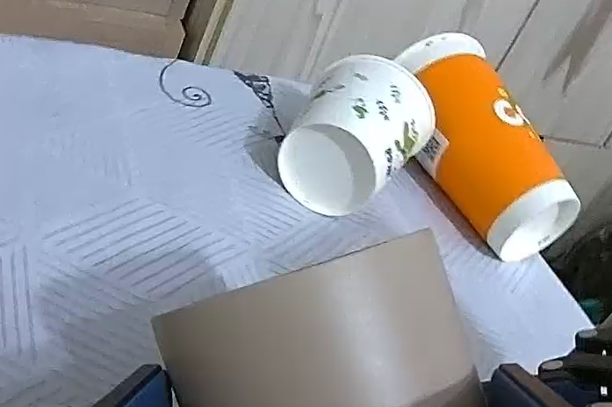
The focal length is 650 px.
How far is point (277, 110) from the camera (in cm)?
39.5
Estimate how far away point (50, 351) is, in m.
0.205
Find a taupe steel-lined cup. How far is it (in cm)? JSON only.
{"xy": [328, 393], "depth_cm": 12.0}
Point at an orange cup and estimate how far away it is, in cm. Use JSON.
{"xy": [485, 155], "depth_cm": 37.2}
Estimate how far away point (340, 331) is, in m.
0.121
